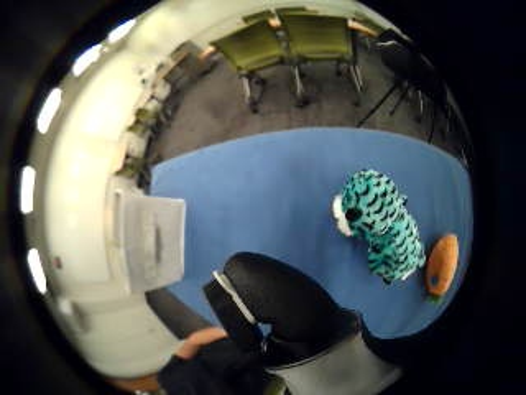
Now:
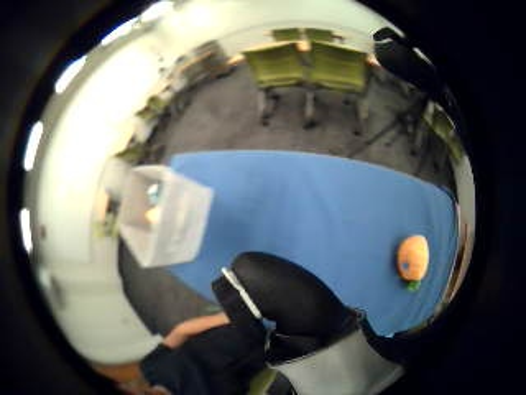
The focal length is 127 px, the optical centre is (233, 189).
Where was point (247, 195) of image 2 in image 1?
[220, 212]
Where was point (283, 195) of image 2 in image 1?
[260, 210]
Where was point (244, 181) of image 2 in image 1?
[215, 196]
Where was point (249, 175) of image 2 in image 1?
[219, 187]
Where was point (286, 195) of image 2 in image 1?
[265, 210]
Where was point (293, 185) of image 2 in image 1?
[272, 195]
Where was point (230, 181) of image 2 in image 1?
[202, 197]
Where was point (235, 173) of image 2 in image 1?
[206, 186]
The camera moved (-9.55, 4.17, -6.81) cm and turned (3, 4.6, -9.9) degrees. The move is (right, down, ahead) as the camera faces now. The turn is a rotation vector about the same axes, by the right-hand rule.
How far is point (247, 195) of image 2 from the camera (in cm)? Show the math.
In image 1: (220, 212)
Lens distortion: small
With the camera's turn undone = (220, 212) rotated by (-3, -4.6, 9.9) degrees = (205, 216)
Parallax in x = 205 - 247 = -42 px
Pixels from centre = 205 - 233 = -28 px
Depth = (focal length * move right - pixels from centre * move ahead) / parallax = (127 * (-9.55) - (-28) * (-6.81)) / (-42) = (-1212.85 - 190.68) / (-42) = -1403.53 / (-42) = 33.4 cm
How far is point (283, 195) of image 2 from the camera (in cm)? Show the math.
In image 1: (260, 210)
Lens distortion: small
With the camera's turn undone = (260, 210) rotated by (-3, -4.6, 9.9) degrees = (245, 220)
Parallax in x = 245 - 283 = -38 px
Pixels from centre = 245 - 233 = 12 px
Depth = (focal length * move right - pixels from centre * move ahead) / parallax = (127 * (-9.55) - 12 * (-6.81)) / (-38) = (-1212.85 - (-81.72)) / (-38) = -1131.13 / (-38) = 29.8 cm
